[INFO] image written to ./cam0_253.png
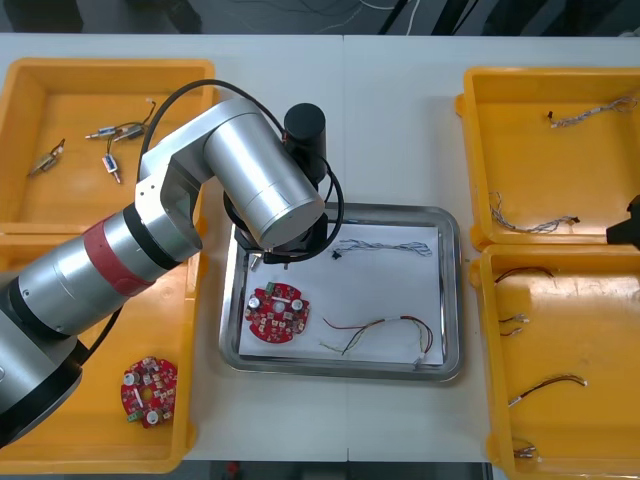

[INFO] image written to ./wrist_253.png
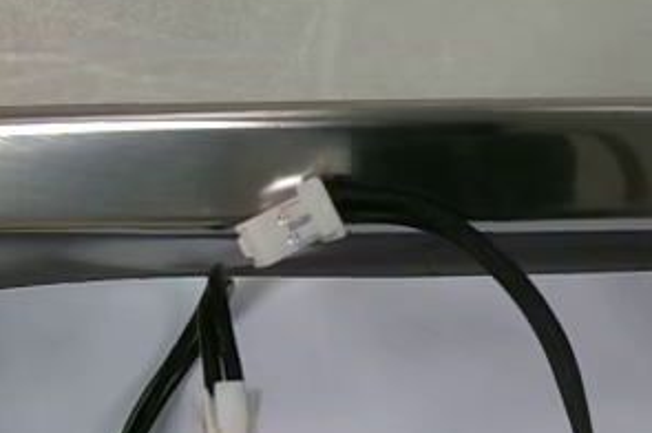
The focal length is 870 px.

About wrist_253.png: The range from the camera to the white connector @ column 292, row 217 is 3.4in.
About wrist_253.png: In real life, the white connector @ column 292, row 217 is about 0.4in long.
